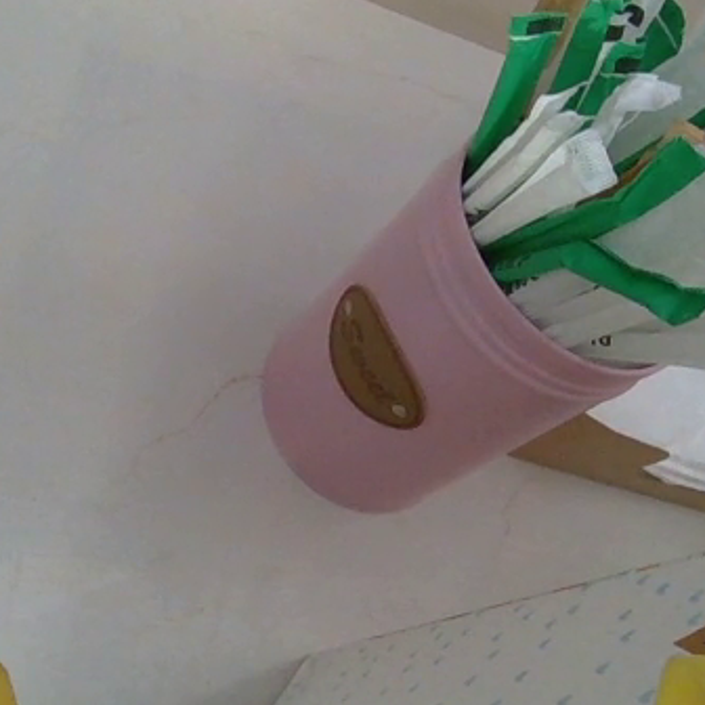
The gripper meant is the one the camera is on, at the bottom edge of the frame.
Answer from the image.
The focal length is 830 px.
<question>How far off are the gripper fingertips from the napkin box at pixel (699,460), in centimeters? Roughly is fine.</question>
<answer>40 centimetres</answer>
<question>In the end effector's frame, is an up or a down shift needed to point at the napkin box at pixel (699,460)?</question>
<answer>down</answer>
